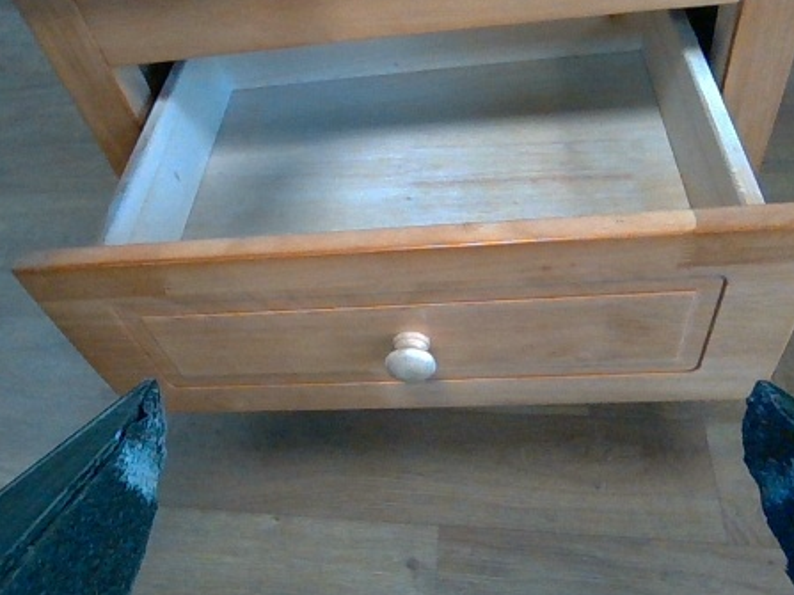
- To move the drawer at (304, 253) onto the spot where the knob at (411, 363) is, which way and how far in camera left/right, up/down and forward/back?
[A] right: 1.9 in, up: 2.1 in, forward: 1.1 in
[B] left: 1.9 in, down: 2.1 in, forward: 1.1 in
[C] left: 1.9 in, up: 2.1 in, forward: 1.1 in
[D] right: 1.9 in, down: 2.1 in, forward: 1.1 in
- [D] right: 1.9 in, down: 2.1 in, forward: 1.1 in
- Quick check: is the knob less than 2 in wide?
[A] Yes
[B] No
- [A] Yes
